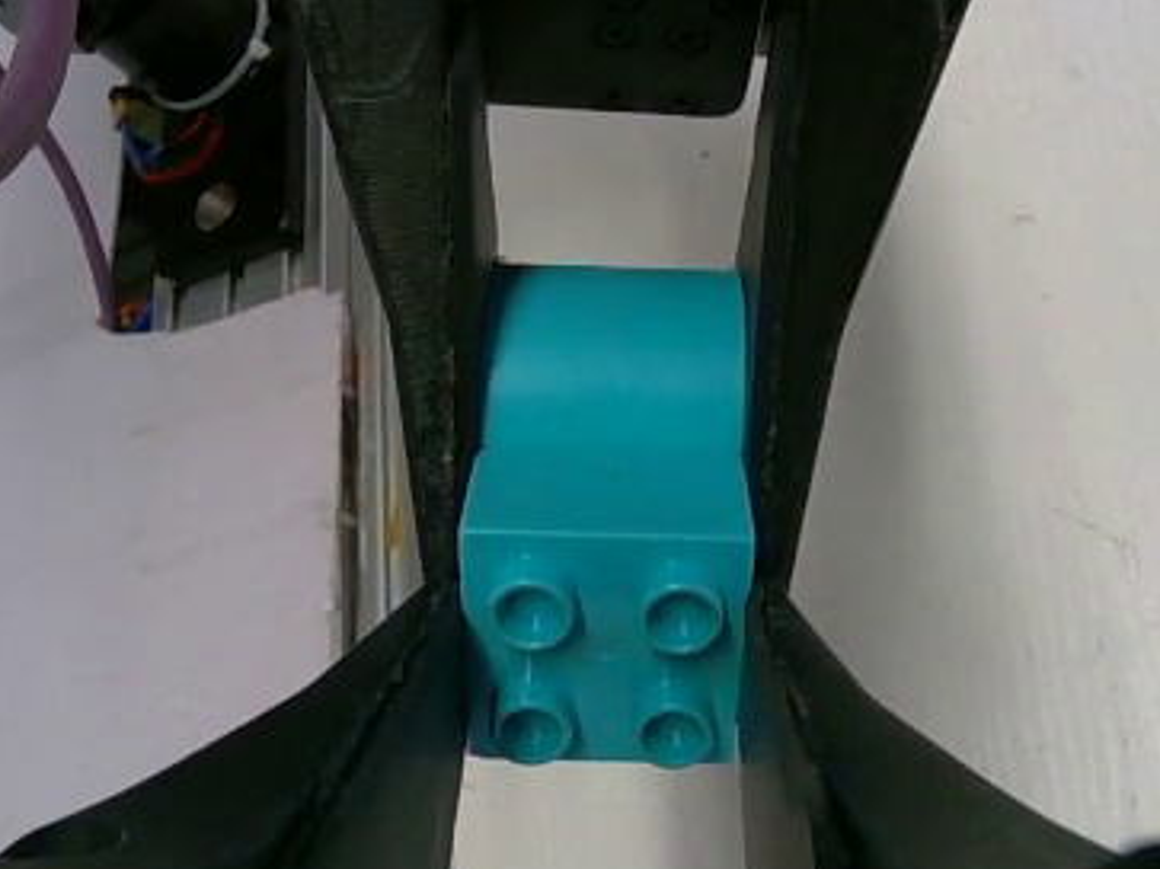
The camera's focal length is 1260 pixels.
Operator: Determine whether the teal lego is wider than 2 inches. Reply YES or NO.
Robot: NO
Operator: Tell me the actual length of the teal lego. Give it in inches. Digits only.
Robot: 2.4
